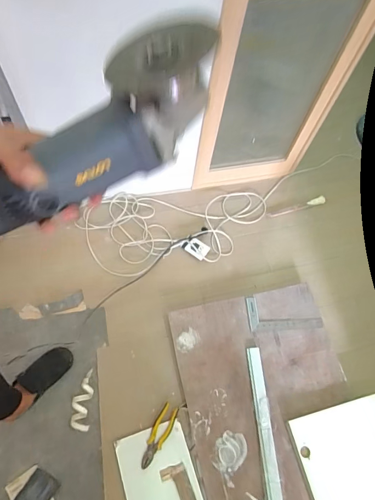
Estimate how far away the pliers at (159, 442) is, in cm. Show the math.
Opposite edges: (175, 408), (144, 469)
True size across the view ≈ 23.9 cm
Size in the image = √((175 - 144)² + (469 - 408)²) = 68 px
Focal length ≈ 340 px
Distance = focal length · true size / size in the image = 340 · 23.9 / 68 = 119.5 cm
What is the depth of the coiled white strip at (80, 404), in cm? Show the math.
Opposite edges: (91, 368), (83, 432)
True size across the view ≈ 23.3 cm
Size in the image = √((91 - 83)² + (432 - 368)²) = 64 px
Distance = focal length · true size / size in the image = 340 · 23.3 / 64 = 123.8 cm
